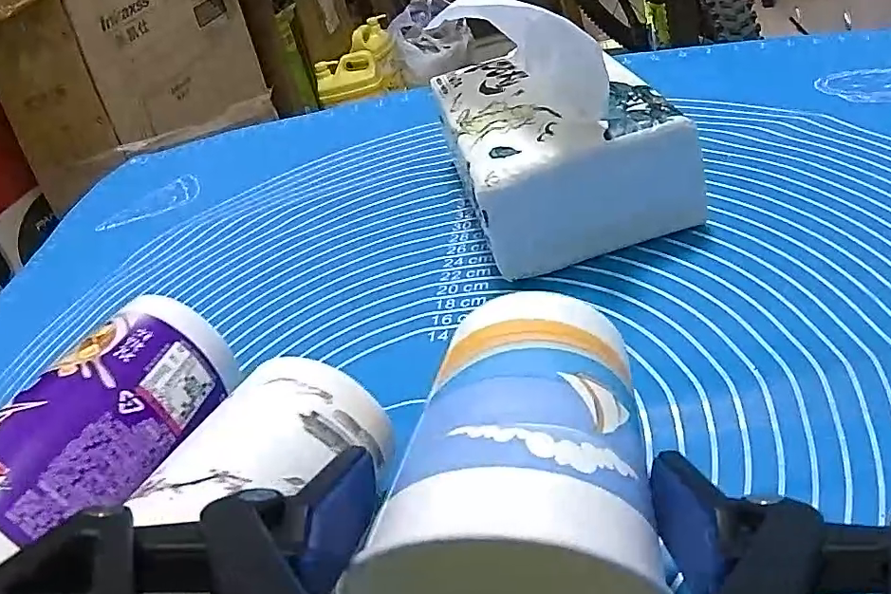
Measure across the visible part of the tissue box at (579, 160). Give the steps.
True size ≈ 10.2 cm
Endpoints: (530, 4), (609, 252)
Size in the image = √((609 − 530)² + (252 − 4)²) = 260 px
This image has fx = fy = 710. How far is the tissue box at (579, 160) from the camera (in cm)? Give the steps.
Depth = focal length × true size / size in the image = 710 × 10.2 / 260 = 27.9 cm
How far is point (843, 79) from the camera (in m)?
0.381
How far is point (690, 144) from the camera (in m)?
0.262
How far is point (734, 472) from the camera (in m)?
0.189
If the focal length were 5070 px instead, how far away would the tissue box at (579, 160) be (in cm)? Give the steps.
Depth = focal length × true size / size in the image = 5070 × 10.2 / 260 = 198.9 cm
